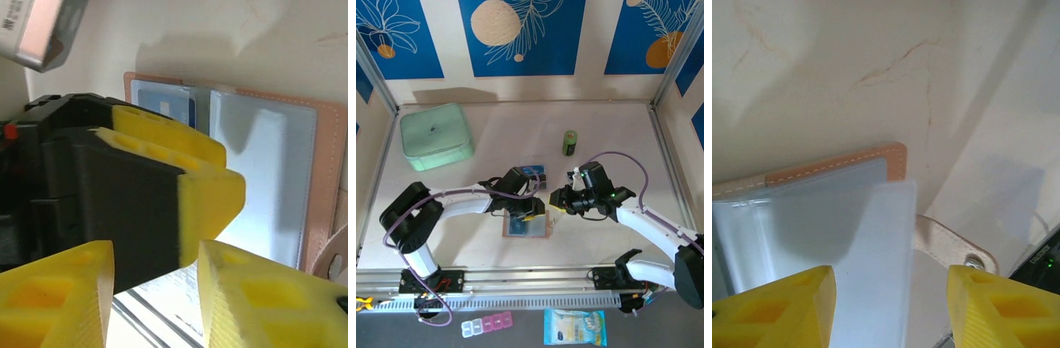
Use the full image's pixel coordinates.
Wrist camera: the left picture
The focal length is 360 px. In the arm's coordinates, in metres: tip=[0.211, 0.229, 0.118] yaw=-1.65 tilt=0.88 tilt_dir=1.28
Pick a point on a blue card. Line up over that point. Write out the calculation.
Blue card: pixel (167, 102)
Spot straight below the gripper: (332, 163)
Offset right in the image: about -0.105 m
Offset up in the image: about 0.010 m
Image right, in the arm's axes = (cos(yaw), sin(yaw)) = (cos(-1.65), sin(-1.65)) = (-0.079, -0.997)
Image up, in the arm's axes = (-sin(yaw), cos(yaw)) = (0.997, -0.079)
Move = offset right * image right + offset up * image up = -0.105 * (-0.079, -0.997) + 0.010 * (0.997, -0.079) = (0.018, 0.104) m
New position = tip + move = (0.211, 0.229) + (0.018, 0.104) = (0.229, 0.333) m
Length of the move = sqrt(0.018^2 + 0.104^2) = 0.106 m
Lined up already (within 0.02 m)? 0.106 >= 0.02, so no
